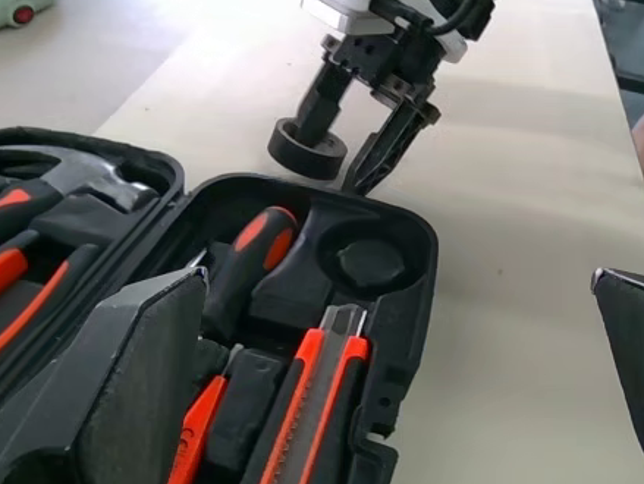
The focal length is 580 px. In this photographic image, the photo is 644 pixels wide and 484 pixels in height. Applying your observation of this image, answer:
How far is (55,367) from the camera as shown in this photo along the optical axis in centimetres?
6.9

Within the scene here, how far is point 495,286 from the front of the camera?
0.311 meters

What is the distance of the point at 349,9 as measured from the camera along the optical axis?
288 mm

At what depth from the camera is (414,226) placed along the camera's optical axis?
306 mm

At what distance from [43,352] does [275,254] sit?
0.114 meters

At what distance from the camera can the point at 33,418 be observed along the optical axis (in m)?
0.062

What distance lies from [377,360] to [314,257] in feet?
0.233

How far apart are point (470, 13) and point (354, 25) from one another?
0.197 ft

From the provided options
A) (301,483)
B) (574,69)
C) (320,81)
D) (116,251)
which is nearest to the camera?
(301,483)

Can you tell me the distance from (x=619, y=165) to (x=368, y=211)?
20.3 centimetres

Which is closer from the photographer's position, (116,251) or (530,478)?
(530,478)

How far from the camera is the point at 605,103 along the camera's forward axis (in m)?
0.466

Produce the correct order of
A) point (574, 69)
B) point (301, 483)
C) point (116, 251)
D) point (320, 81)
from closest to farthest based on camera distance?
point (301, 483)
point (116, 251)
point (320, 81)
point (574, 69)

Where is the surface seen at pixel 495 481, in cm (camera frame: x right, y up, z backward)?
(7.0, -9.7, -22.9)

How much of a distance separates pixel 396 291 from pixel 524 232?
10.9 cm

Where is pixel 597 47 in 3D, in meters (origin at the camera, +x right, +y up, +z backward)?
(0.269, 0.190, -0.553)

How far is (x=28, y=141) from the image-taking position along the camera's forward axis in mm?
368

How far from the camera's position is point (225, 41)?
1.799 feet

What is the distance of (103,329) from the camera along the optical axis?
0.074 meters

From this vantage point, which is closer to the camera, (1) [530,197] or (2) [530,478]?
(2) [530,478]

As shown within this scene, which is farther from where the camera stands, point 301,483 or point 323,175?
point 323,175

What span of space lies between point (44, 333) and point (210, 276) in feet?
0.252

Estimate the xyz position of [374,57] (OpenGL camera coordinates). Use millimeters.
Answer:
(29, 99, -313)
